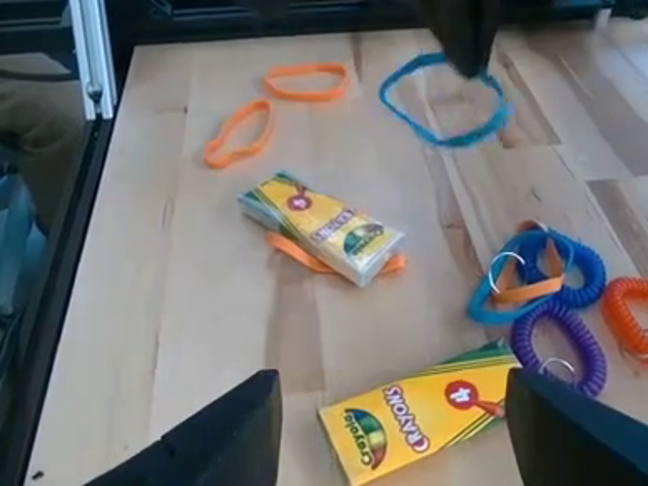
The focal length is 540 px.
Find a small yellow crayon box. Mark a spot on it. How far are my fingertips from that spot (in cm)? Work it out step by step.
Where the fingertips would meet: at (407, 386), depth ≈ 10.9 cm
Small yellow crayon box: at (421, 413), depth ≈ 23.7 cm
Forward = object depth - fingertip depth = 23.7 - 10.9 = 12.8 cm
Right of the fingertips ≈ 1.9 cm
Down from the fingertips ≈ 3.4 cm
Total distance = √(forward² + right² + down²) = √(12.8² + 1.9² + 3.4²) = 13.4 cm
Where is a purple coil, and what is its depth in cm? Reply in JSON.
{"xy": [551, 311], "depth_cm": 28.1}
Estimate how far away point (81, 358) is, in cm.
27.0
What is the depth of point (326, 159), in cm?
36.9
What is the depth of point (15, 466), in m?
0.23
